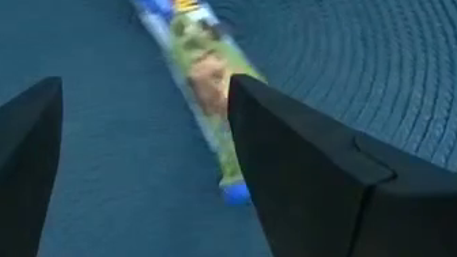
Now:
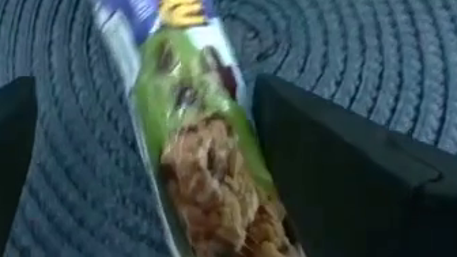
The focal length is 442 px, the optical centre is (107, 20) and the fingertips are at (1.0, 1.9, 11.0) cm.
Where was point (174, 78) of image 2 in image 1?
[188, 37]
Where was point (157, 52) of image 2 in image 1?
[177, 27]
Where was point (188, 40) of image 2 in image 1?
[191, 17]
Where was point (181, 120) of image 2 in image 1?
[193, 56]
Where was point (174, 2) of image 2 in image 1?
[181, 0]
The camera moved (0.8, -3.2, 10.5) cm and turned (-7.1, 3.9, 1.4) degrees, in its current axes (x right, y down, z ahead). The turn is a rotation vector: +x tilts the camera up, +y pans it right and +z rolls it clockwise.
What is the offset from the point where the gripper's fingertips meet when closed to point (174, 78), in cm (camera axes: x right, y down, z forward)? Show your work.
In image 1: (188, 37)
Lens distortion: small
With the camera's turn undone = (188, 37) rotated by (7.1, -3.9, -1.4) degrees = (157, -19)
Disparity in y = -19 - 78 = -97 px
Pixels from centre = -19 - 20 = -39 px
Depth = (focal length * move down - pixels from centre * move ahead) / disparity = (442 * (-3.2) - (-39) * 10.5) / (-97) = (-1414.4 - (-409.5)) / (-97) = -1004.9 / (-97) = 10.4 cm
Right of the camera = (x - centre x) * depth / focal length = (174 - 107) * 10.4 / 442 = 1.6 cm
Down from the camera = (y - centre y) * depth / focal length = (78 - 20) * 10.4 / 442 = 1.4 cm
Offset = (right, down, depth) - fingertips = (1.6, 1.4, 10.4) - (1.0, 1.9, 11.0) = (0.6, -0.5, -0.6) cm
Would the fingertips close on that exact spot? yes
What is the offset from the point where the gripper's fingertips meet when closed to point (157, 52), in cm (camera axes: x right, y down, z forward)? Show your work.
In image 1: (177, 27)
Lens distortion: small
With the camera's turn undone = (177, 27) rotated by (7.1, -3.9, -1.4) degrees = (146, -29)
Disparity in y = -29 - 52 = -81 px
Pixels from centre = -29 - 20 = -49 px
Depth = (focal length * move down - pixels from centre * move ahead) / disparity = (442 * (-3.2) - (-49) * 10.5) / (-81) = (-1414.4 - (-514.5)) / (-81) = -899.9 / (-81) = 11.1 cm
Right of the camera = (x - centre x) * depth / focal length = (157 - 107) * 11.1 / 442 = 1.3 cm
Down from the camera = (y - centre y) * depth / focal length = (52 - 20) * 11.1 / 442 = 0.8 cm
Offset = (right, down, depth) - fingertips = (1.3, 0.8, 11.1) - (1.0, 1.9, 11.0) = (0.3, -1.1, 0.1) cm
Would the fingertips close on that exact spot? maybe
